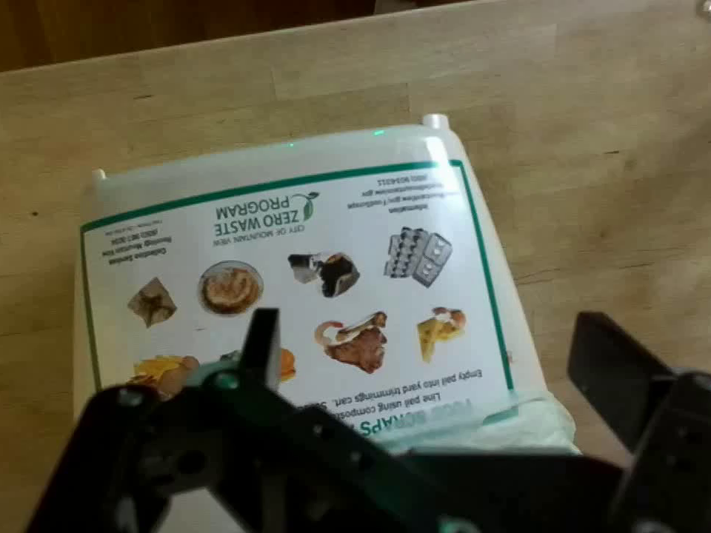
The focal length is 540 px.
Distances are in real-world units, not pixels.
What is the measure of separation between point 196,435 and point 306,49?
31.5 centimetres

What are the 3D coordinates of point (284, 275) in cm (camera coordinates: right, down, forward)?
(-3.2, 0.4, 24.0)

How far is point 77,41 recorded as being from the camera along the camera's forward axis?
1.127 m

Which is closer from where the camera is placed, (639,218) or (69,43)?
(639,218)

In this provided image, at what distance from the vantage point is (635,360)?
133 millimetres

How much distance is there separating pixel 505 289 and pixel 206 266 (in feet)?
0.469

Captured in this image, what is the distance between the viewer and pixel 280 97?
37.5 centimetres

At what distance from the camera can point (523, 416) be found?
25.7cm

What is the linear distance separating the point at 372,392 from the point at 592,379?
107mm

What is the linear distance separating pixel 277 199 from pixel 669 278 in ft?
1.158

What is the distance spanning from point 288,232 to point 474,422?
11.9 cm

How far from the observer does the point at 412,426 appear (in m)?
0.240

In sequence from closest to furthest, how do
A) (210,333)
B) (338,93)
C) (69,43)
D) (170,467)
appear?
(170,467) < (210,333) < (338,93) < (69,43)

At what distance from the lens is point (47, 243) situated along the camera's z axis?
390mm

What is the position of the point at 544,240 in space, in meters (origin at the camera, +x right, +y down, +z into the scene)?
(0.145, -0.020, 0.428)

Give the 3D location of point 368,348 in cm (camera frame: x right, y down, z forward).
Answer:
(0.5, 3.6, 24.1)

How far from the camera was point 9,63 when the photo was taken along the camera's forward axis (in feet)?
3.701

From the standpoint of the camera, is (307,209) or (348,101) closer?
(307,209)

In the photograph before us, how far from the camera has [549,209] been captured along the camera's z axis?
42.0 centimetres

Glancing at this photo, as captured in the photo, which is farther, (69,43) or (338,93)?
(69,43)

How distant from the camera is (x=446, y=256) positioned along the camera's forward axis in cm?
25.4

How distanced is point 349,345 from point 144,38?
1131mm

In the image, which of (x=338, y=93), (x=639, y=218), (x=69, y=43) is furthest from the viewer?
(x=69, y=43)
